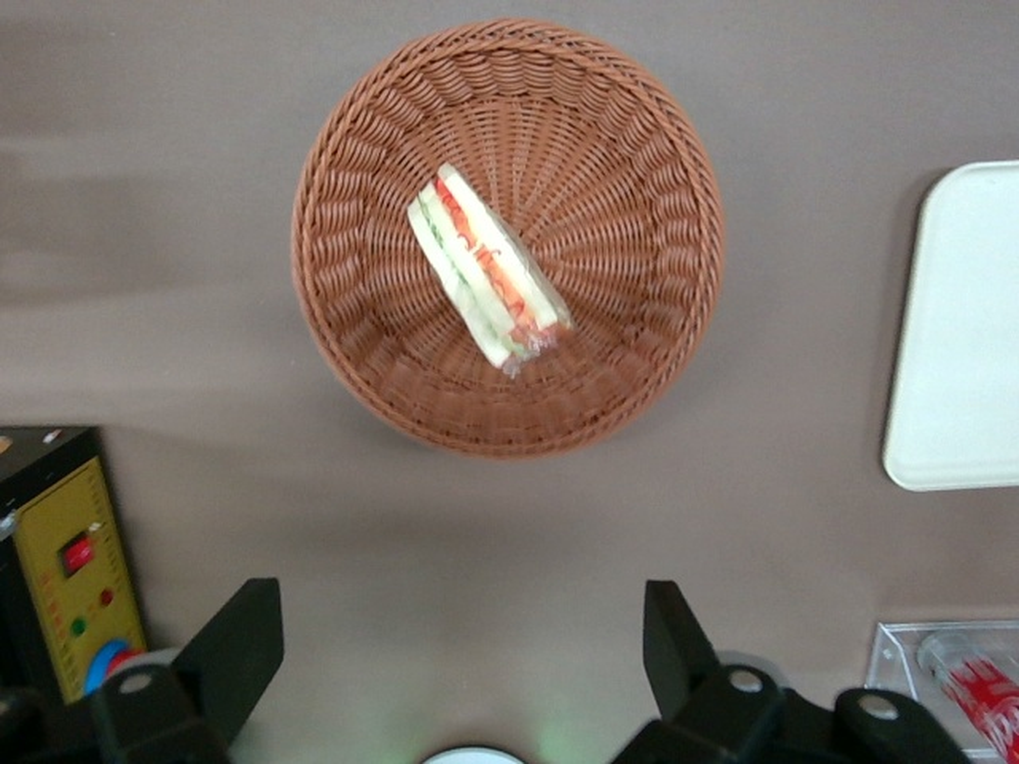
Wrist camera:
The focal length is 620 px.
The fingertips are 342mm off the table.
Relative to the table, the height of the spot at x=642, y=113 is 50mm.
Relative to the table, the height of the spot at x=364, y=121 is 46mm.
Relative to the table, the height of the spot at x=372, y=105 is 49mm.
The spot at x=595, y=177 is 16mm above the table.
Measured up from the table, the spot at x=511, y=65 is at 40mm.
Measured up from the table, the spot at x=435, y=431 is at 52mm.
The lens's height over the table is 480mm.
